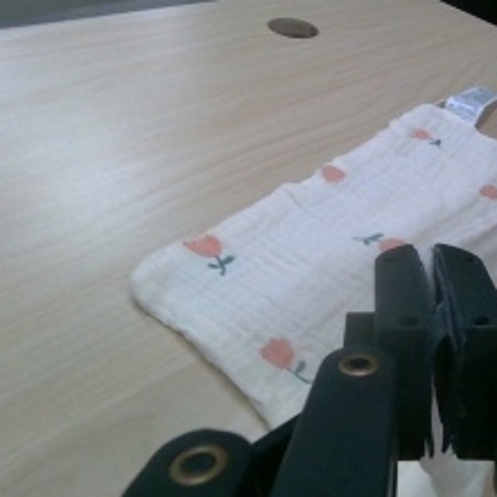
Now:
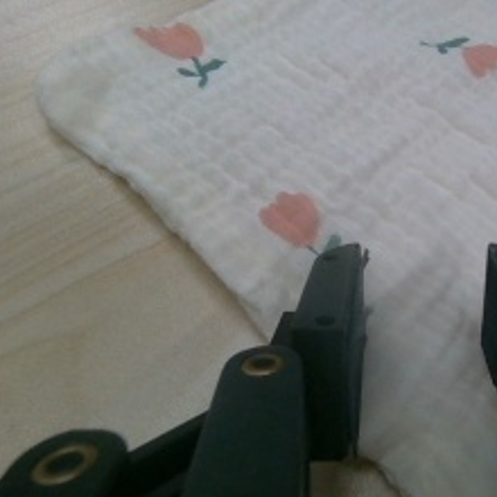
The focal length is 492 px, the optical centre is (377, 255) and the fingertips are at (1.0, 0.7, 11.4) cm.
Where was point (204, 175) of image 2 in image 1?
[227, 329]
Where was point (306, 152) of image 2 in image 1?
[284, 313]
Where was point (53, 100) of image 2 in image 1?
[141, 289]
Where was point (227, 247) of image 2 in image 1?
[242, 370]
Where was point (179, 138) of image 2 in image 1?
[212, 308]
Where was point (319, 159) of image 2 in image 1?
[292, 317]
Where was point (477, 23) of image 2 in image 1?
[389, 223]
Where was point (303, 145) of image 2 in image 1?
[283, 309]
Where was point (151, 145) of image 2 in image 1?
[196, 313]
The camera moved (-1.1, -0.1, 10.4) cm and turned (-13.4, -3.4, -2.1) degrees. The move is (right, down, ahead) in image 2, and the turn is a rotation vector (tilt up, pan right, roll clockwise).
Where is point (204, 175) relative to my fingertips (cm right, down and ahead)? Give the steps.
In image 1: (227, 329)
Lens distortion: small
Corrected for the turn = (227, 329) rotated by (13.4, 3.4, 2.1) degrees = (259, 208)
Shift in x = 259 − 204 = 55 px
Pixels from centre = 259 − 377 = -118 px
Depth = (focal length × move right − pixels from centre × move ahead) ÷ shift = (492 × (-1.1) − (-118) × 10.4) ÷ 55 = (-541.2 − (-1227.2)) ÷ 55 = 686 ÷ 55 = 12.5 cm
Right of the camera = (x − centre x) × depth ÷ focal length = (204 − 377) × 12.5 ÷ 492 = -4.4 cm
Down from the camera = (y − centre y) × depth ÷ focal length = (175 − 255) × 12.5 ÷ 492 = -2.0 cm
From the fingertips = (right, down, depth) − fingertips = (-4.4, -2.0, 12.5) − (1.0, 0.7, 11.4) = (-5.4, -2.7, 1.1) cm
Between the fingers? no
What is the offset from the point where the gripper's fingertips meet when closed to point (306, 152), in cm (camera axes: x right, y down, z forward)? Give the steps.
In image 1: (284, 313)
Lens distortion: small
Corrected for the turn = (284, 313) rotated by (13.4, 3.4, 2.1) degrees = (314, 195)
Shift in y = 195 − 152 = 43 px
Pixels from centre = 195 − 255 = -60 px
Depth = (focal length × move down − pixels from centre × move ahead) ÷ shift = (492 × (-0.1) − (-60) × 10.4) ÷ 43 = (-49.2 − (-624)) ÷ 43 = 574.8 ÷ 43 = 13.4 cm
Right of the camera = (x − centre x) × depth ÷ focal length = (306 − 377) × 13.4 ÷ 492 = -1.9 cm
Down from the camera = (y − centre y) × depth ÷ focal length = (152 − 255) × 13.4 ÷ 492 = -2.8 cm
From the fingertips = (right, down, depth) − fingertips = (-1.9, -2.8, 13.4) − (1.0, 0.7, 11.4) = (-2.9, -3.5, 2.0) cm
Between the fingers? no
